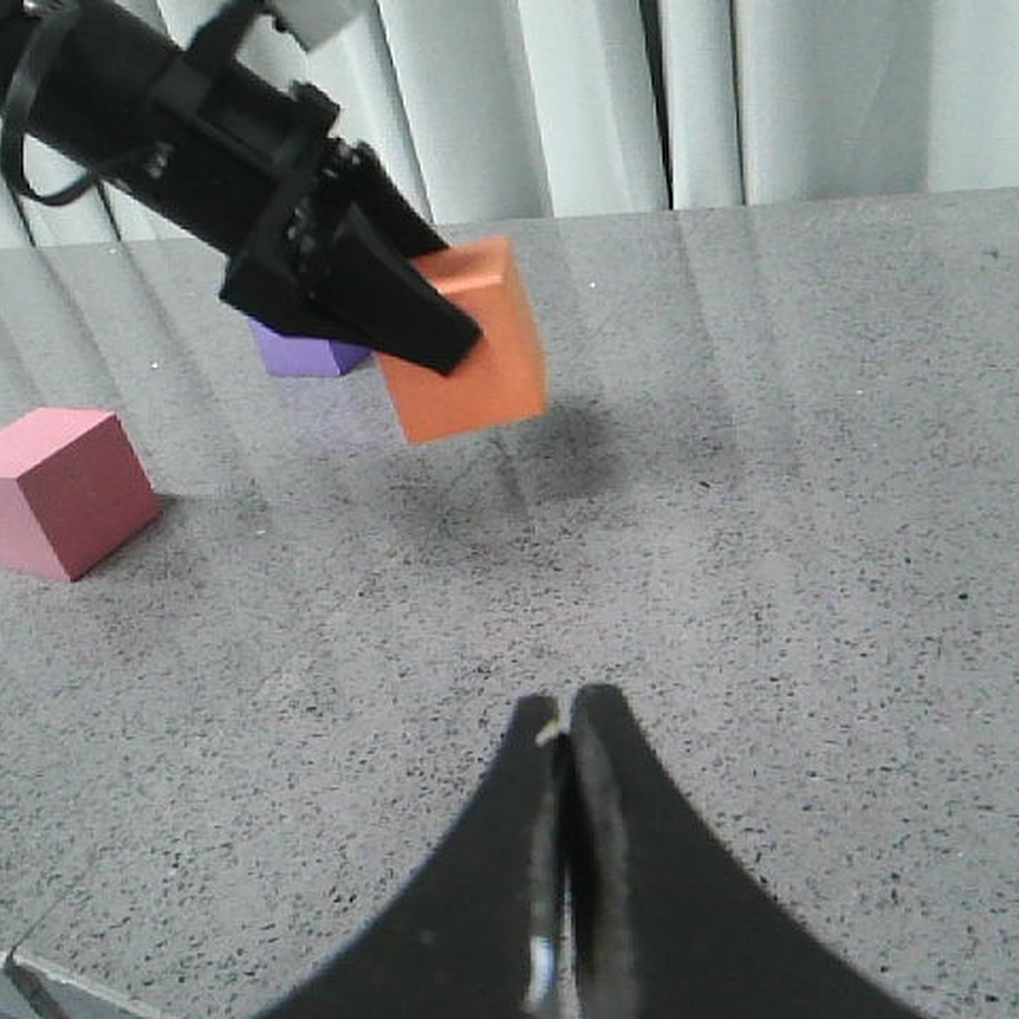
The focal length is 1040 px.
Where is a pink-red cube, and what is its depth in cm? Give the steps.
Position in the image: (54, 493)
Edge pixels: (15, 421), (98, 562)
Size in pixels = √((98 − 15)² + (562 − 421)²) = 164 px
Actual size ≈ 8.2 cm
Depth = focal length × actual size ÷ size in pixels = 1040 × 8.2 ÷ 164 = 52.0 cm
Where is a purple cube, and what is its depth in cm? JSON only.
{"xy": [289, 355], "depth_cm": 65.3}
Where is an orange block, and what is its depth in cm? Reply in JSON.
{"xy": [497, 387], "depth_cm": 42.3}
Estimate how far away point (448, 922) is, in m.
0.071
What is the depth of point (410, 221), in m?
0.453
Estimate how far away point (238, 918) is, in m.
0.309
